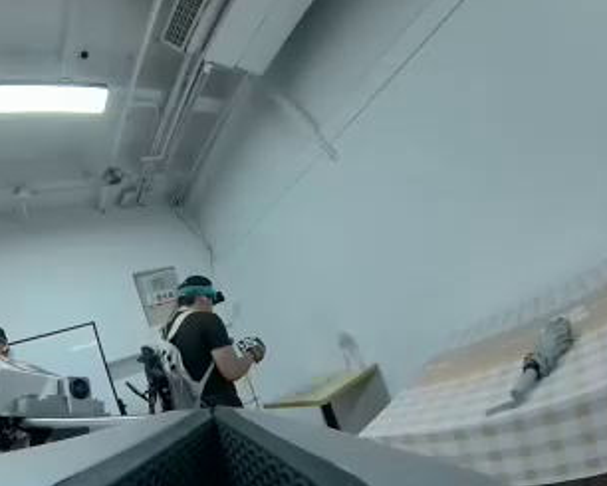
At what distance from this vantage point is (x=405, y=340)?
1588mm

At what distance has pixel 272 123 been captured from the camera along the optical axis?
1889 millimetres

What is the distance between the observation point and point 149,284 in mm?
2255

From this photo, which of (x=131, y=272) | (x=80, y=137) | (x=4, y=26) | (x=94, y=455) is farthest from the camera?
(x=131, y=272)

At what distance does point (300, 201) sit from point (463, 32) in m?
1.229

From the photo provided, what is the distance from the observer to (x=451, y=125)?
1.342 meters

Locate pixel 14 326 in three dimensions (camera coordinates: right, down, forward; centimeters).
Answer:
(-197.3, 58.8, 141.6)

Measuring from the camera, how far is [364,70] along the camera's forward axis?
1.506 meters

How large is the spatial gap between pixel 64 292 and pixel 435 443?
7.852 feet

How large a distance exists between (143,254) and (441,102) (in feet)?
7.694

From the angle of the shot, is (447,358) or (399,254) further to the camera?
(399,254)

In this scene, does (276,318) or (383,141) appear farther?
(276,318)

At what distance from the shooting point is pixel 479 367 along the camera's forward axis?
0.938 m

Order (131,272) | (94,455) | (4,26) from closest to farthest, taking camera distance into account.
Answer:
1. (94,455)
2. (4,26)
3. (131,272)

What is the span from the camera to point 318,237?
1824 mm

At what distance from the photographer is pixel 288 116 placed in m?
1.815

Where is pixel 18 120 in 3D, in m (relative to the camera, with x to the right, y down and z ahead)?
(-1.725, -0.834, 1.270)

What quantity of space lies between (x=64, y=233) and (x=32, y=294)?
59.2cm

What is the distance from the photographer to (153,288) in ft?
7.422

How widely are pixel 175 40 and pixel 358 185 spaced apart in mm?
1198

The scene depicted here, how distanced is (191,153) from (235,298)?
1.303 metres

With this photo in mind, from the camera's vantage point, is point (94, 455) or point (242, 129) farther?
point (242, 129)

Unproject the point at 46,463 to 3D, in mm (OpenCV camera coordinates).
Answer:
(-64, 60, 49)
